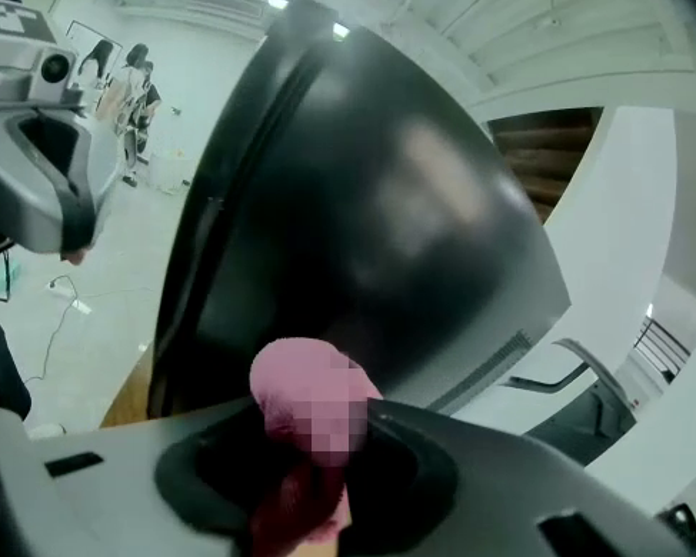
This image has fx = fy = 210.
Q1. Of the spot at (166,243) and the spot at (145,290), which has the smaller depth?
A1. The spot at (145,290)

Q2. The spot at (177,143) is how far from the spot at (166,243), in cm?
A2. 228.1 cm

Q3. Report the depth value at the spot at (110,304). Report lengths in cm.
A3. 91.7 cm

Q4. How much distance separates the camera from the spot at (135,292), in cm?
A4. 112.2 cm

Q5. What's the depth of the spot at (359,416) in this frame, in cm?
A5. 8.0 cm

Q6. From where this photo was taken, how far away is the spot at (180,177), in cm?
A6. 258.6 cm

